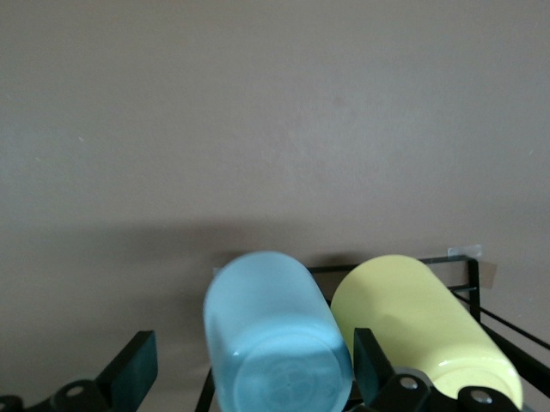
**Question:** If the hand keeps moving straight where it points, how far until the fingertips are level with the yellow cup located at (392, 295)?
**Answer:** 0.3 in

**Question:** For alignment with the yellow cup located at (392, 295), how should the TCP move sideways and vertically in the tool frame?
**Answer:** right 2.7 in and up 0.7 in

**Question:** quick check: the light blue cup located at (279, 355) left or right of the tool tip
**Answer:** right

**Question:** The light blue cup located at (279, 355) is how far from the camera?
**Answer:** 5.6 in

